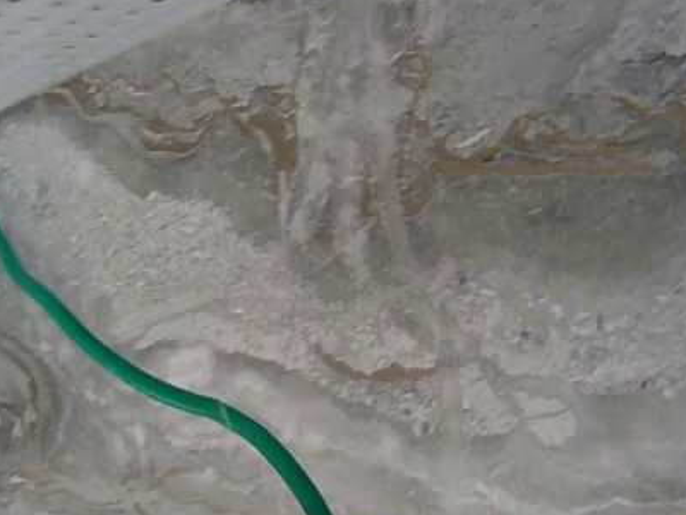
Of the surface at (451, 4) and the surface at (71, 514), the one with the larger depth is the surface at (71, 514).
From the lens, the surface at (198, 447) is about 230 mm away.
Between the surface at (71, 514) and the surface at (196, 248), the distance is 129 mm.
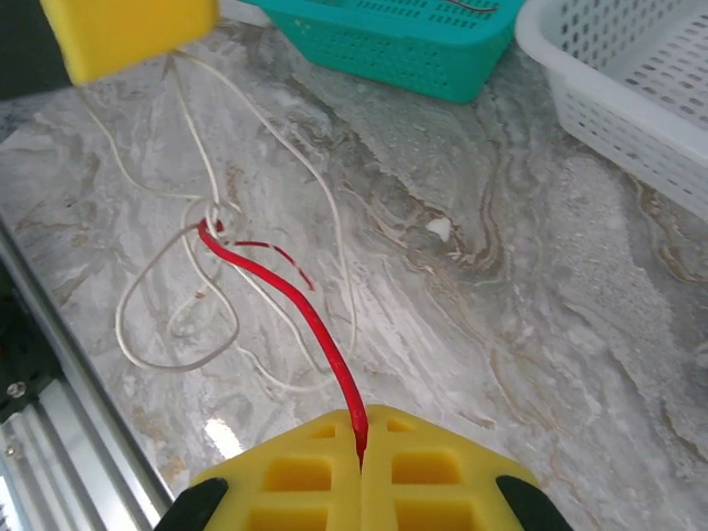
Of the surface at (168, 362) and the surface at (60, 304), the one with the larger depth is the surface at (60, 304).
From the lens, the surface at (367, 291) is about 345 mm away.
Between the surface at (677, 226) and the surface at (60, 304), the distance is 536 mm.
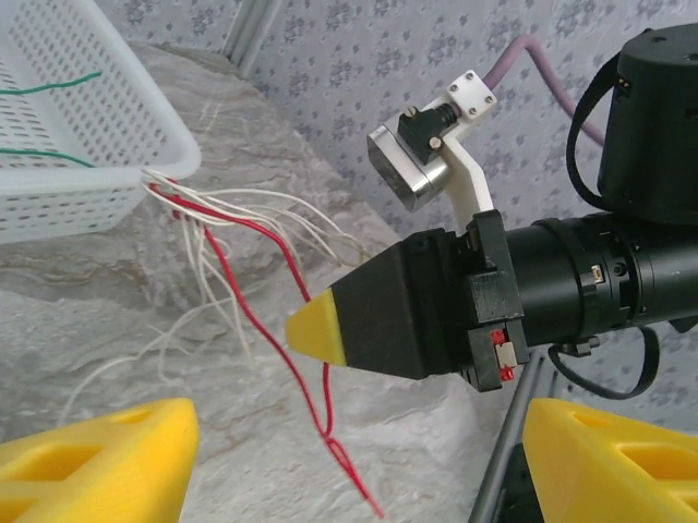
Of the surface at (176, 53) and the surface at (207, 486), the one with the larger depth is the surface at (176, 53).
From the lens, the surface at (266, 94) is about 788 mm away.
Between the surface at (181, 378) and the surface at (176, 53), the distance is 528 mm.
